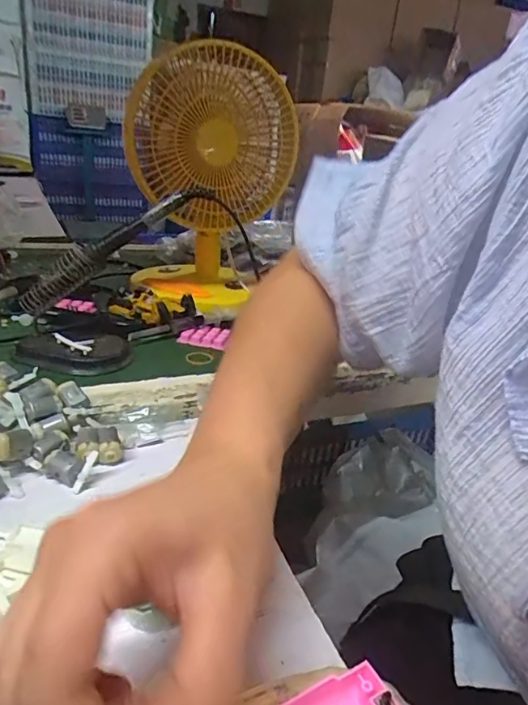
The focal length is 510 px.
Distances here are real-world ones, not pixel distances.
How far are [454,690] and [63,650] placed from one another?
10.74 inches

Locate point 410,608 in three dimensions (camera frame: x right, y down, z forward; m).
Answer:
(0.102, 0.179, 0.357)

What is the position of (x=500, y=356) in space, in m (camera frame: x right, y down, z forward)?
(0.108, 0.002, 0.233)

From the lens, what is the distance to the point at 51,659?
142 mm

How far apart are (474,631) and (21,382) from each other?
0.417 meters

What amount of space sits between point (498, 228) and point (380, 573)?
676 millimetres

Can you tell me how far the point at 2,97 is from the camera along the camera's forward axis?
180.6 cm

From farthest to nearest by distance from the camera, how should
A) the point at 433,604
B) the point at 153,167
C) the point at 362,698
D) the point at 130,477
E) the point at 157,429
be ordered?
the point at 153,167 > the point at 157,429 > the point at 130,477 > the point at 433,604 > the point at 362,698

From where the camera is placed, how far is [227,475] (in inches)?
8.18

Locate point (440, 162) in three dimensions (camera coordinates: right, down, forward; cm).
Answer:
(9.0, -9.7, 26.1)

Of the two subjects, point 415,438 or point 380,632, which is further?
point 415,438

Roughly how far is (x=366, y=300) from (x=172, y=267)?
56.5cm

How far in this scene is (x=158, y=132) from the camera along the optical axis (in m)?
0.598

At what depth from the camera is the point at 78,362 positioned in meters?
0.511

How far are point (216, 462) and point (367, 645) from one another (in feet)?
0.746

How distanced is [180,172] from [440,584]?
557 mm

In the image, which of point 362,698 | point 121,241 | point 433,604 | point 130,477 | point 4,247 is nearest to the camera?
point 362,698

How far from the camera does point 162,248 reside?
966 millimetres

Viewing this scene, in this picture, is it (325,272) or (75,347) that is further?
(75,347)

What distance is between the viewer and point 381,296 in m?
0.307

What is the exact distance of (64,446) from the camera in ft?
1.273

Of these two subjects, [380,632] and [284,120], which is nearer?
[380,632]

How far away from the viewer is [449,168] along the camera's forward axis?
0.821 feet
